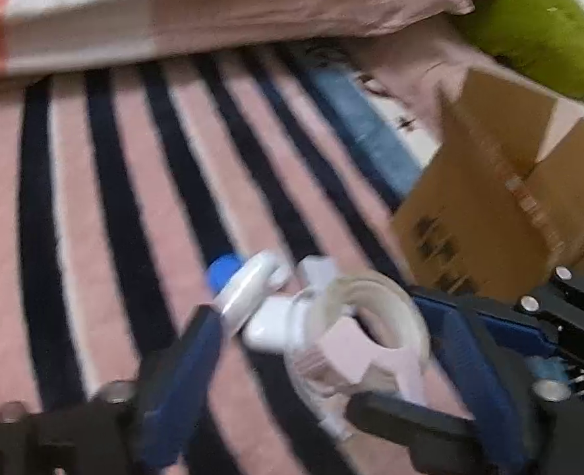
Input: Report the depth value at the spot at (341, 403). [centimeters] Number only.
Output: 26.1
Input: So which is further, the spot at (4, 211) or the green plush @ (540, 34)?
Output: green plush @ (540, 34)
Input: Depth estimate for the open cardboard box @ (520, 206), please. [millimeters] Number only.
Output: 202
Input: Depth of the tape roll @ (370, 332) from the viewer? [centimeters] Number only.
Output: 14.5
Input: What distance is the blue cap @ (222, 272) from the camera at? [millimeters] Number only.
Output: 284
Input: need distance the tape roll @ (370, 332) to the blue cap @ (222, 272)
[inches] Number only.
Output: 6.3
